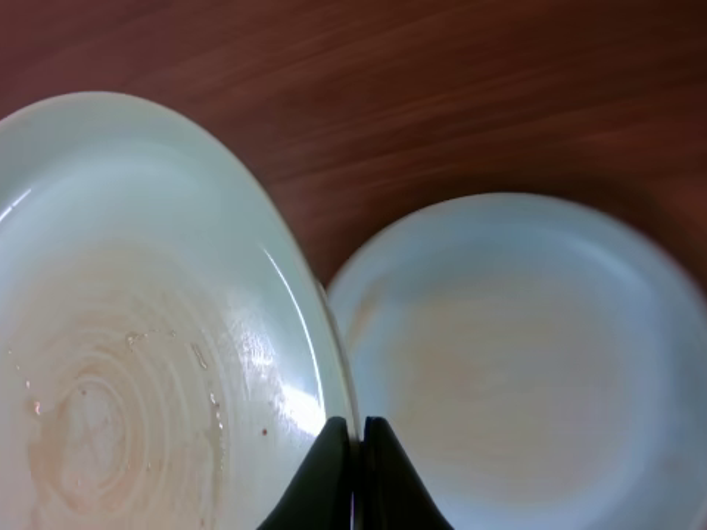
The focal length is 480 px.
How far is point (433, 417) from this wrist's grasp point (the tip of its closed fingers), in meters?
0.159

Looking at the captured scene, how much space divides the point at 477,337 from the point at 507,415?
4.0 centimetres

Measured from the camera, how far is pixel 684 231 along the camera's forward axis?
0.706 ft

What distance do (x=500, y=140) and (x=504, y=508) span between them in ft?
0.590

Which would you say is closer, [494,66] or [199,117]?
[494,66]

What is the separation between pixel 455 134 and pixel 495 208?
0.046 meters

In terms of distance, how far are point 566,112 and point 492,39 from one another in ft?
0.180

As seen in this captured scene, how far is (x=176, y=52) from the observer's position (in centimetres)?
30.3

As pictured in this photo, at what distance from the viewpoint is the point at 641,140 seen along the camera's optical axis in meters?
0.223

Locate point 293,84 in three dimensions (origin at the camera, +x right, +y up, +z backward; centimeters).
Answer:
(-3.5, 10.5, -27.7)

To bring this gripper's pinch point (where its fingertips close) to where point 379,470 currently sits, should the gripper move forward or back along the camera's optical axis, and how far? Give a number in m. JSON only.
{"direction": "back", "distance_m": 0.025}

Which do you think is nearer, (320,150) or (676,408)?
(676,408)

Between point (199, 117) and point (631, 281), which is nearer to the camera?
point (631, 281)

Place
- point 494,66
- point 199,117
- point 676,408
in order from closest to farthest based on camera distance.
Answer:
point 676,408 < point 494,66 < point 199,117

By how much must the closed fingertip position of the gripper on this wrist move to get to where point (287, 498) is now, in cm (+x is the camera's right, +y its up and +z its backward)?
(-0.9, 0.4, 3.3)

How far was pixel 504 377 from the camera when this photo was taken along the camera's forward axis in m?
0.234

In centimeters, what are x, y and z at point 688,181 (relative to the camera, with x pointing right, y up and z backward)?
(15.4, 3.8, -21.6)

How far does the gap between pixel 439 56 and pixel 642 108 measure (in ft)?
0.337

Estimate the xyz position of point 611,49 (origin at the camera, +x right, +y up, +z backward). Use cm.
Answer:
(12.6, 10.5, -22.9)

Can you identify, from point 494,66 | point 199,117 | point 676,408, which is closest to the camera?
point 676,408

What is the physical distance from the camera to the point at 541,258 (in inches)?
9.02

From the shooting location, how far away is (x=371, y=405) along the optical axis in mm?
250

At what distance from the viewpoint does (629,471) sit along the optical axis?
212 mm

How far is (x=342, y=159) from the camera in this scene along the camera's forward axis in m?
0.266

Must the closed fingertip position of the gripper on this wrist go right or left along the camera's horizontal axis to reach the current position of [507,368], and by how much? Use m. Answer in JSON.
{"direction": "right", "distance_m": 0.075}

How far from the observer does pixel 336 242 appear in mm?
264

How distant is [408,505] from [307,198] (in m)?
0.223
